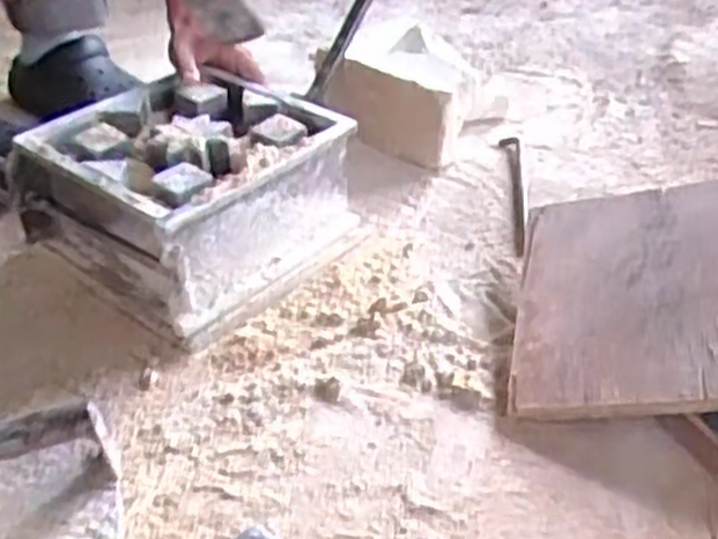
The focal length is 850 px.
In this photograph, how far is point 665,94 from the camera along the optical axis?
1122 mm

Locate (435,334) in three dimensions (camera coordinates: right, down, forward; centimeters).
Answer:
(6.7, 5.7, 73.7)

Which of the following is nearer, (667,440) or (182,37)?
(667,440)

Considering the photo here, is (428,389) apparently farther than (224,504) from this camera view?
Yes

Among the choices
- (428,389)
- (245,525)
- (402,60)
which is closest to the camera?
(245,525)

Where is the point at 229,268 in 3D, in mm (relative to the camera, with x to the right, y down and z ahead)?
(-111, 0, 728)

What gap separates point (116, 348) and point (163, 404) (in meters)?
0.08

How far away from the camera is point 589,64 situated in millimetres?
1191

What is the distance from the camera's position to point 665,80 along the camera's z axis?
1151mm

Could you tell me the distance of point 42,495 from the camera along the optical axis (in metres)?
0.60

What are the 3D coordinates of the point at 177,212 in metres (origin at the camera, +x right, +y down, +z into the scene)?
(-0.140, -0.044, 0.658)

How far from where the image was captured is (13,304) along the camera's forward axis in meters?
0.77

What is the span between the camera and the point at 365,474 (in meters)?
0.62

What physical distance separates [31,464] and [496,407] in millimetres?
351

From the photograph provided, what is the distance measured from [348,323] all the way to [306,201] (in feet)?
0.39

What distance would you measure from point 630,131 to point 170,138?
584mm

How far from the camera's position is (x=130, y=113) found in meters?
0.81

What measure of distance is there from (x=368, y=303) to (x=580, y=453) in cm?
23.6

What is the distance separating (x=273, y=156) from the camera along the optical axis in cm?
71.5

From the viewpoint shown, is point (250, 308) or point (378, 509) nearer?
point (378, 509)

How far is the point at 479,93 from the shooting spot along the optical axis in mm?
1025

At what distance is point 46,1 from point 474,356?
22.98 inches

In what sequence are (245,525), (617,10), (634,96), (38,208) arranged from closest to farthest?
(245,525) < (38,208) < (634,96) < (617,10)
